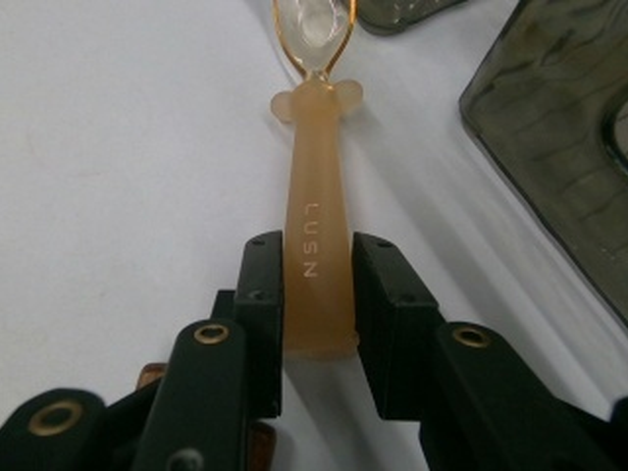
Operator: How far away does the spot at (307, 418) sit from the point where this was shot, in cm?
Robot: roughly 10.2 centimetres
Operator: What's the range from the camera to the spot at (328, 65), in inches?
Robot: roughly 5.0 inches
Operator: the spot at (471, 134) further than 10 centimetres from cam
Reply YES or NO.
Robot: YES
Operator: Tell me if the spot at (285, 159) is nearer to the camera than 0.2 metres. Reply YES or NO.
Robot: YES
